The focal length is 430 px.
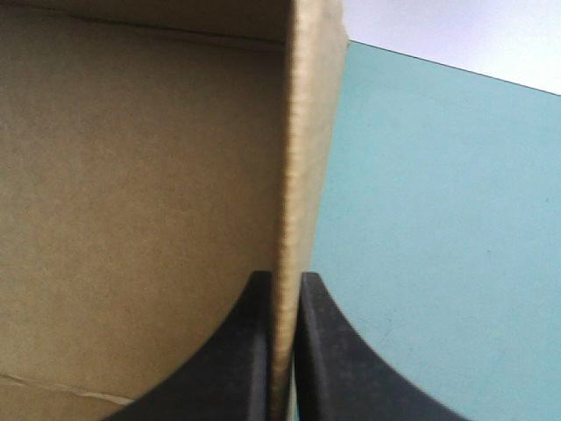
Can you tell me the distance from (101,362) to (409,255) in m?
0.30

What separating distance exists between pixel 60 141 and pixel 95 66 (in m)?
0.03

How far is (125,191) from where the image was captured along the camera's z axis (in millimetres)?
180

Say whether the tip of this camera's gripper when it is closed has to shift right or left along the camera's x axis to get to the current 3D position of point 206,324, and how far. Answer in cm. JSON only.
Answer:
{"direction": "left", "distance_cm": 3.3}

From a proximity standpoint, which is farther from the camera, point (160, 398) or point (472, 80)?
point (472, 80)

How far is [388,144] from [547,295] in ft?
0.67

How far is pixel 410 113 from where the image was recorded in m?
0.49

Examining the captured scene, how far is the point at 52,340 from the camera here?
7.41 inches

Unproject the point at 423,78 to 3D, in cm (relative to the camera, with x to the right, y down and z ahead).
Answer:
(16.9, -13.1, 51.1)

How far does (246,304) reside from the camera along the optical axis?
0.10 m

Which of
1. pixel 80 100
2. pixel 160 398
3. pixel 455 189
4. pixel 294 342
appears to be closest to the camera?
pixel 160 398

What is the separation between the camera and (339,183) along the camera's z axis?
45.1 cm

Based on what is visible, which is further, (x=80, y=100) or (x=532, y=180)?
(x=532, y=180)

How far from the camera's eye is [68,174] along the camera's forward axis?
17.9 centimetres

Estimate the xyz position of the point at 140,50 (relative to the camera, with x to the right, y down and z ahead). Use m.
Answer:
(-0.056, -0.056, 0.175)

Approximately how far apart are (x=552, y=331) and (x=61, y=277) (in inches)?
15.41

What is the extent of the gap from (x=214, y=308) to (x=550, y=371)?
0.33 m

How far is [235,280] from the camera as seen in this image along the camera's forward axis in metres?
0.18

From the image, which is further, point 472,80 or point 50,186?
point 472,80

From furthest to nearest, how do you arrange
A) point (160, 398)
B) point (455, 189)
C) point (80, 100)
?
1. point (455, 189)
2. point (80, 100)
3. point (160, 398)

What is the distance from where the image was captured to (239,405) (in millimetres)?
62

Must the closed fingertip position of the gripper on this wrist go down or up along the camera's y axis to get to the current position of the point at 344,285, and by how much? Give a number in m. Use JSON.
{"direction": "down", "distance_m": 0.056}

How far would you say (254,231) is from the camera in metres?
0.18

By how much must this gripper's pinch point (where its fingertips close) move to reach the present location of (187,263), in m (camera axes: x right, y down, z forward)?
(-0.040, -0.001, 0.061)

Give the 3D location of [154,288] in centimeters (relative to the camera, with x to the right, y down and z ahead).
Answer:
(-5.3, 4.2, 18.5)

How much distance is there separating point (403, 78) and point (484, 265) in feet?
0.76

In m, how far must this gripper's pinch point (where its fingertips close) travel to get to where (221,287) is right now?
0.07
